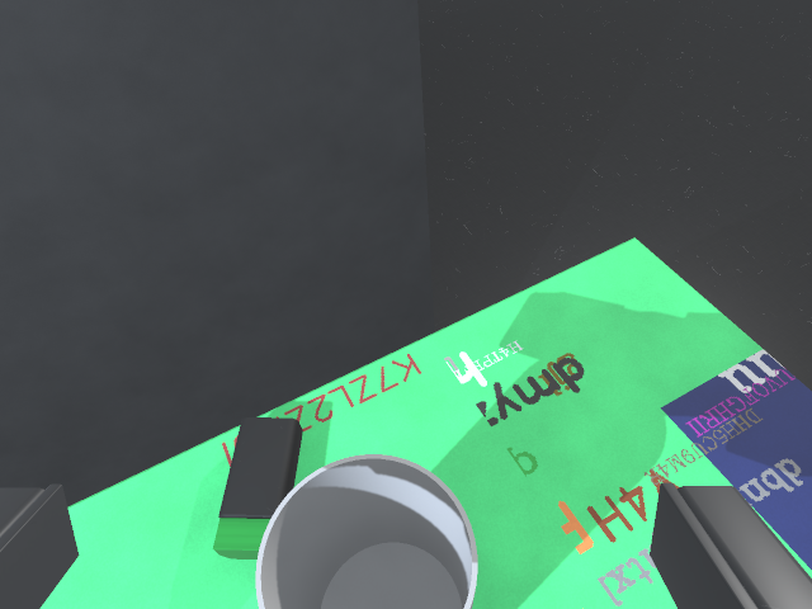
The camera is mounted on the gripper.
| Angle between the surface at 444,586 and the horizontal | 0 deg |
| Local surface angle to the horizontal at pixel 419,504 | 89 deg |
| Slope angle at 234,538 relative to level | 0 deg |
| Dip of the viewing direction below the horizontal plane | 51 deg |
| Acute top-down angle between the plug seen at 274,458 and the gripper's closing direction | 88 deg |
